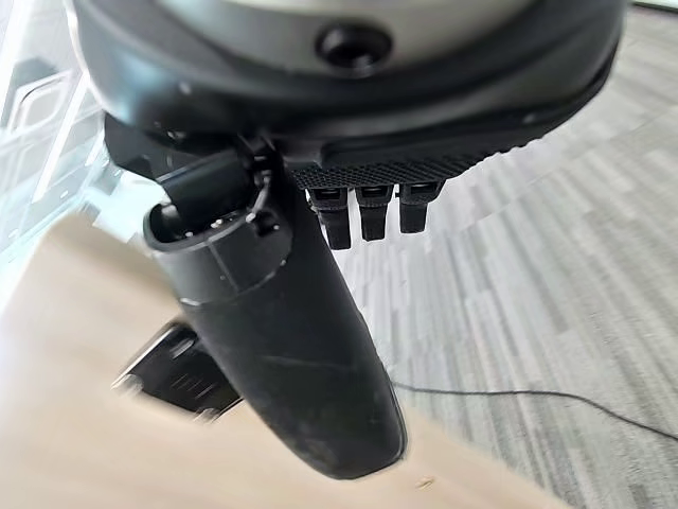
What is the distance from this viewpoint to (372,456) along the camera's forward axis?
0.100m

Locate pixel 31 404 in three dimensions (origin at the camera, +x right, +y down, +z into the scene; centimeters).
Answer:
(-9.9, 4.5, 10.2)

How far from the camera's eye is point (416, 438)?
17.8cm

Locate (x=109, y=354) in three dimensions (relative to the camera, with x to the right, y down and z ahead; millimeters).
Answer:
(-70, 27, 98)

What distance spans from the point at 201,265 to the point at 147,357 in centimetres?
8.5

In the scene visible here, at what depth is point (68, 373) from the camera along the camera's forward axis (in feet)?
0.323

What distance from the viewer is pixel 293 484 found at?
7.03 inches

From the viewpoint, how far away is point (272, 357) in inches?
2.86

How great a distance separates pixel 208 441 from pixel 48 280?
0.101 meters

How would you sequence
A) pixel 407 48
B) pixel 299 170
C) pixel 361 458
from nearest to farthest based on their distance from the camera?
pixel 407 48, pixel 299 170, pixel 361 458

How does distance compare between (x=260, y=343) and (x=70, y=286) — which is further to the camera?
(x=70, y=286)

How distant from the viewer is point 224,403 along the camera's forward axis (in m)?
0.126

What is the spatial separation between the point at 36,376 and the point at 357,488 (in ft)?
0.542

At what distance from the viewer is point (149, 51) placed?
0.135ft

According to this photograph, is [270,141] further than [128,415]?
No

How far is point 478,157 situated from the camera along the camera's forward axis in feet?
0.218

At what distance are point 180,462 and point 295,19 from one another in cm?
19.3

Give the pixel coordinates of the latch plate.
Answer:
(175, 371)
